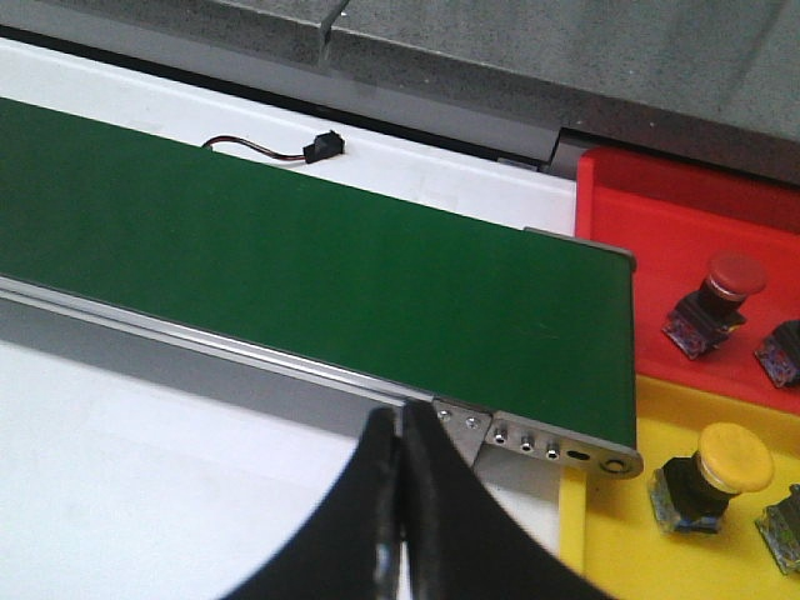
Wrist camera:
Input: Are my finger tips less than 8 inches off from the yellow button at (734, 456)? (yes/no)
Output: No.
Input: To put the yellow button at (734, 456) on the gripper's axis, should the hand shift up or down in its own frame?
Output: Down.
